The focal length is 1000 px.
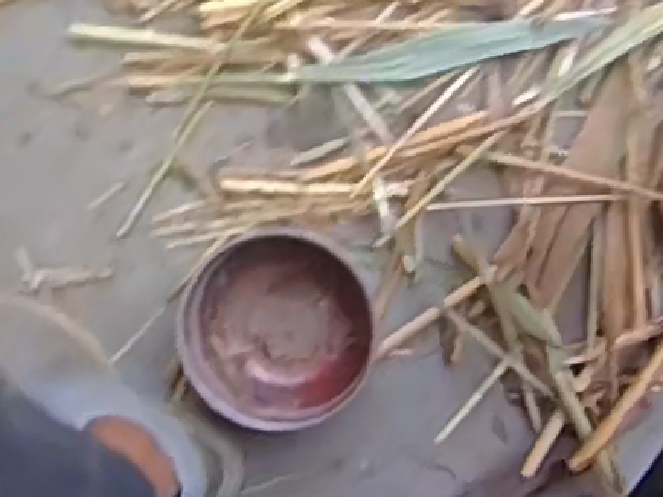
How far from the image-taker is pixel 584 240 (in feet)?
2.794

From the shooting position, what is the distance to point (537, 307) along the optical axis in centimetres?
86.9

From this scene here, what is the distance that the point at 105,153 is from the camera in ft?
2.958

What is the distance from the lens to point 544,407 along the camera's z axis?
0.867 metres

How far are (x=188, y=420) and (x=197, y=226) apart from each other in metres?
0.168

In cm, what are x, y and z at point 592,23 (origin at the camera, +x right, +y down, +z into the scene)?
(21.4, -18.2, 82.7)

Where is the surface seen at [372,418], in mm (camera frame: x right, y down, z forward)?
(38, 155, 897)

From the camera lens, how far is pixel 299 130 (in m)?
0.866

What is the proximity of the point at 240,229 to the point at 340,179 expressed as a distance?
0.314 ft

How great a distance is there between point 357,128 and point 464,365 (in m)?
0.225

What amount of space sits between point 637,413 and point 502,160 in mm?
249

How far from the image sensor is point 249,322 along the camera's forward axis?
2.891ft

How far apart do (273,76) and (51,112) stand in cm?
19.5

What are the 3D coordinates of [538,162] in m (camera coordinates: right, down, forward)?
(0.179, -0.073, 0.861)

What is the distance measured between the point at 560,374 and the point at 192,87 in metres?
0.401

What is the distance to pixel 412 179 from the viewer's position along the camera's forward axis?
0.861 m

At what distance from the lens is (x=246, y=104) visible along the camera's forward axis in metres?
0.865

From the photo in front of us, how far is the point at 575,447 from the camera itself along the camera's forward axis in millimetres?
854
